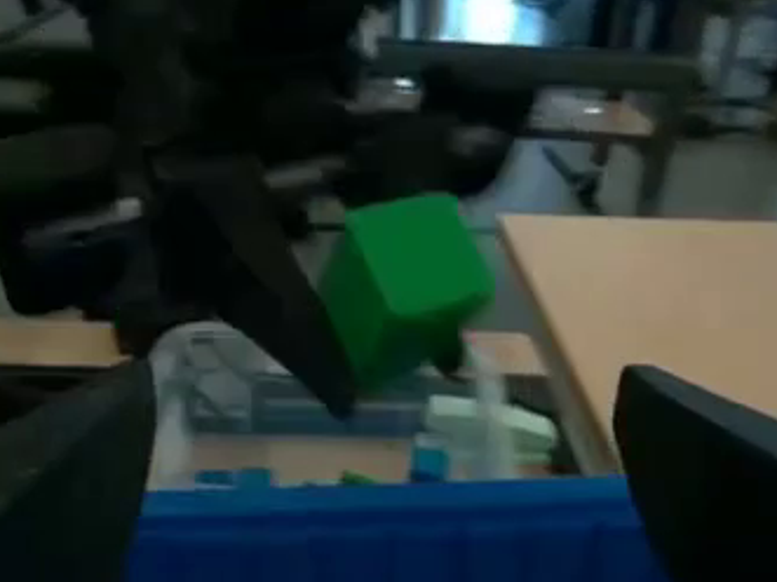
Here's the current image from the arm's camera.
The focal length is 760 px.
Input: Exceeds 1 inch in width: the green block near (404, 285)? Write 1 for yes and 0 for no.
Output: 1
